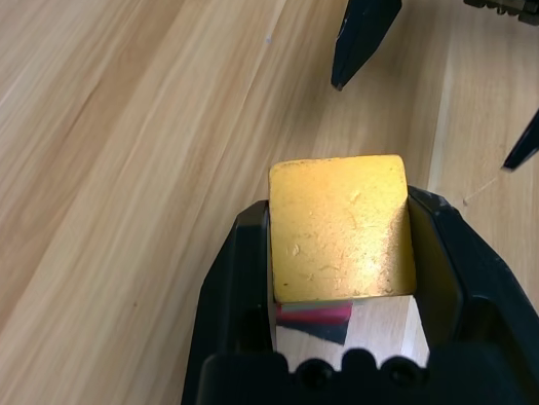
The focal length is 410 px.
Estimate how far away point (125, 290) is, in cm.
23.4
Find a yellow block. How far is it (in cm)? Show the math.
Location: (340, 221)
Endpoints: (336, 158), (345, 298)
Apparent size = √((345 − 336)² + (298 − 158)²) = 140 px
True size ≈ 4.0 cm
Depth = focal length × true size / apparent size = 410 × 4.0 / 140 = 11.7 cm
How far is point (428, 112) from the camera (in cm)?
29.3
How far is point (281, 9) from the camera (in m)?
0.321
